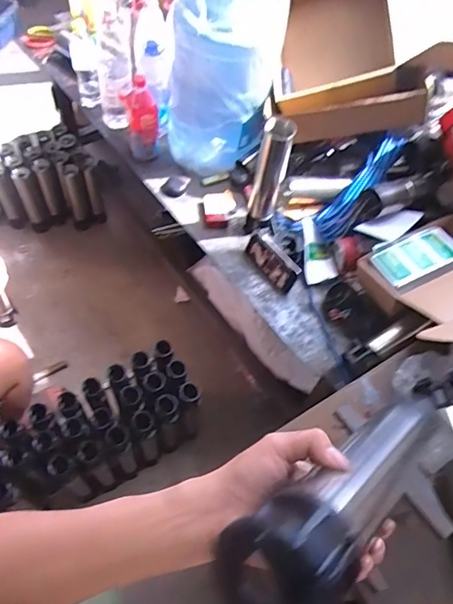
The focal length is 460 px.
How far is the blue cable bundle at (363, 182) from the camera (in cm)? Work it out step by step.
Endpoints: (405, 138), (319, 236)
Actual size ~ 31.9 cm
Apparent size = sqrt((405 - 319)**2 + (236 - 138)**2) = 130 px
Depth = focal length * actual size / apparent size = 460 * 31.9 / 130 = 112.9 cm
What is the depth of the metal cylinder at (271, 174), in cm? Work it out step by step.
Endpoints: (279, 115), (250, 232)
Actual size ~ 28.2 cm
Apparent size = sqrt((279 - 250)**2 + (232 - 115)**2) = 121 px
Depth = focal length * actual size / apparent size = 460 * 28.2 / 121 = 107.2 cm
